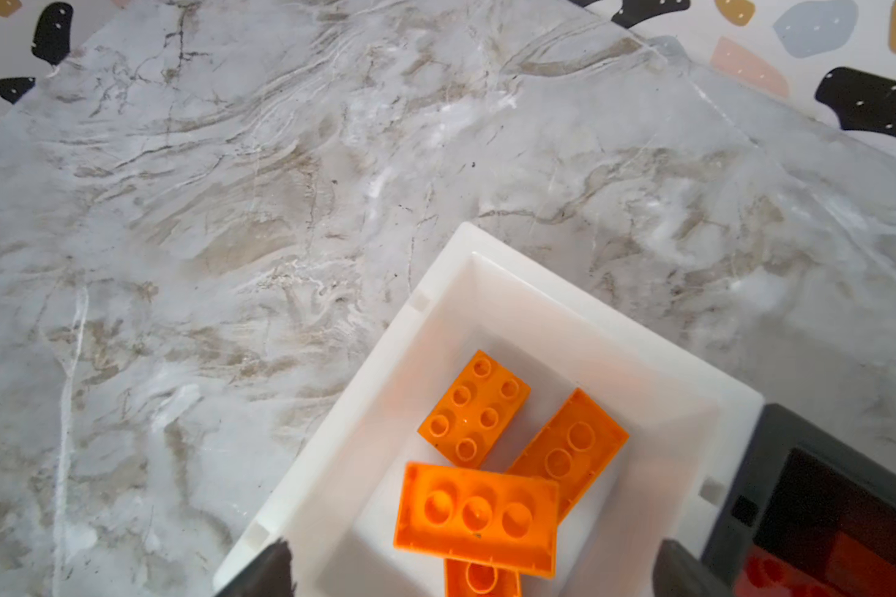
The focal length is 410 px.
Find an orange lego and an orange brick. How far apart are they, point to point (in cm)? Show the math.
Orange lego: pixel (476, 408), depth: about 19.5 cm
Orange brick: pixel (570, 452), depth: about 19.7 cm
Gap across the image: about 4.9 cm
Depth gap = 19.7 - 19.5 = 0.2 cm
Straight-line distance = sqrt(gap across the image^2 + depth gap^2) = sqrt(4.9^2 + 0.2^2) = 4.9 cm
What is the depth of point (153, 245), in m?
0.254
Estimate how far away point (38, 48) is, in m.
0.336
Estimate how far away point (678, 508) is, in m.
0.128
